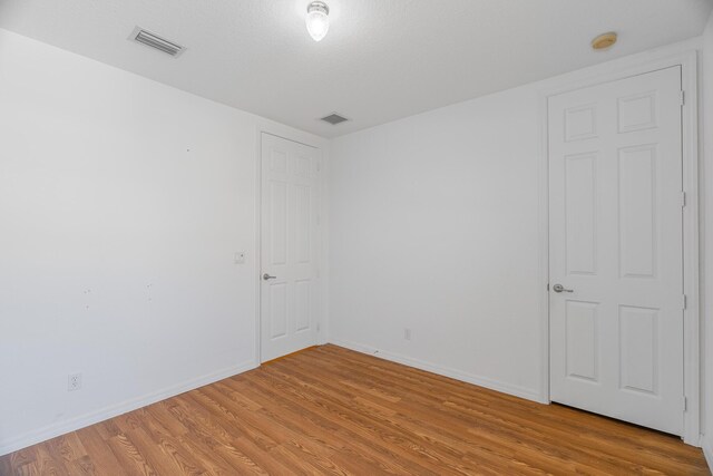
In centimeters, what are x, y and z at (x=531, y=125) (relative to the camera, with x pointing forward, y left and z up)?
(285, -150, 96)

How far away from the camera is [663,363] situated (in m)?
2.31

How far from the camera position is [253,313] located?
358 cm

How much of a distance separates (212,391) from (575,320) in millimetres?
3138

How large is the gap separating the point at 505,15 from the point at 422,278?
235cm

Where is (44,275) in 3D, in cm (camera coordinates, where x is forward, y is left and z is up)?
(228, 214, -26)

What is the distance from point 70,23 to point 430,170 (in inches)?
118

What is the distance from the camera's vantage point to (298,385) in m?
3.13

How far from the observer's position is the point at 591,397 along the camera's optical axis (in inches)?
101

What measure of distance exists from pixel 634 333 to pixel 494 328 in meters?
0.99

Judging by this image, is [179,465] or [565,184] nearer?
[179,465]

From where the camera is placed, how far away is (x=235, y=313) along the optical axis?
11.2 ft

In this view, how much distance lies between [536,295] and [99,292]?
11.4 ft

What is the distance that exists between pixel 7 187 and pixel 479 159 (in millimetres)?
3592

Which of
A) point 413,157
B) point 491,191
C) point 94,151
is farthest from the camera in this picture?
point 413,157

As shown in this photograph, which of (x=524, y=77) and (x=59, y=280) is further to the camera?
(x=524, y=77)

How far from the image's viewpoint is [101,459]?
206 cm

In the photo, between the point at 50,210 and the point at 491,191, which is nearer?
the point at 50,210

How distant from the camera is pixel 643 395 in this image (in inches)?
93.4

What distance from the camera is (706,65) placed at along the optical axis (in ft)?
6.94

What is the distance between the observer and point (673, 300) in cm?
228

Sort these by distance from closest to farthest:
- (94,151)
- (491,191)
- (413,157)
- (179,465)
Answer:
(179,465)
(94,151)
(491,191)
(413,157)

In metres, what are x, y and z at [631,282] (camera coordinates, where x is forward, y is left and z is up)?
(2.43, -2.00, -0.32)
